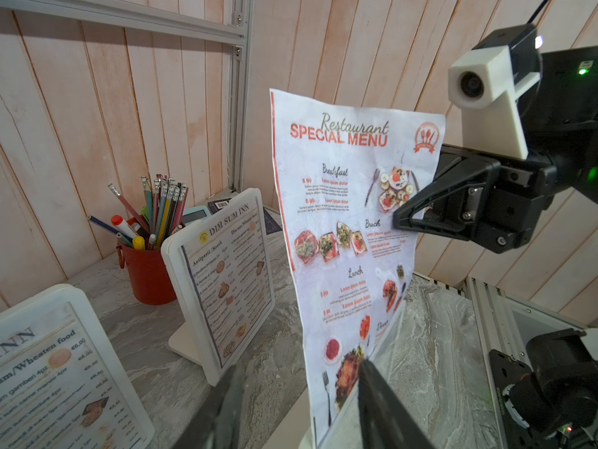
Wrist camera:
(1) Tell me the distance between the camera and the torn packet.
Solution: not in view
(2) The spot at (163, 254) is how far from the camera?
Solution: 9.6 inches
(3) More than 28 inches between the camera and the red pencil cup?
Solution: nope
